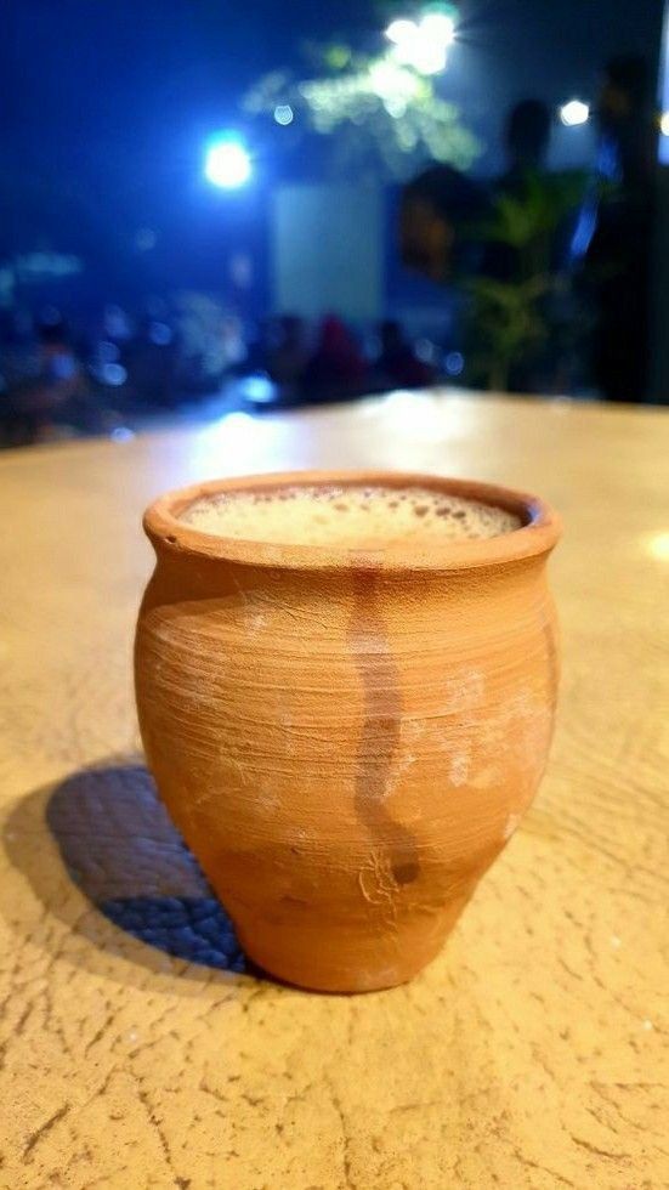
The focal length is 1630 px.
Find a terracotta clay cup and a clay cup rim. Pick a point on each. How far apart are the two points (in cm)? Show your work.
Terracotta clay cup: pixel (347, 726), depth: about 27.1 cm
Clay cup rim: pixel (347, 557), depth: about 27.0 cm
Gap in the image plane: about 2.8 cm
Depth gap = 27.1 - 27.0 = 0.1 cm
Distance = sqrt(gap in the image plane^2 + depth gap^2) = sqrt(2.8^2 + 0.1^2) = 2.8 cm
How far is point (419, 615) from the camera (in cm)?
27.5
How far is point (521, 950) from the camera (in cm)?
32.2
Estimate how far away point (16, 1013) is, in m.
0.30
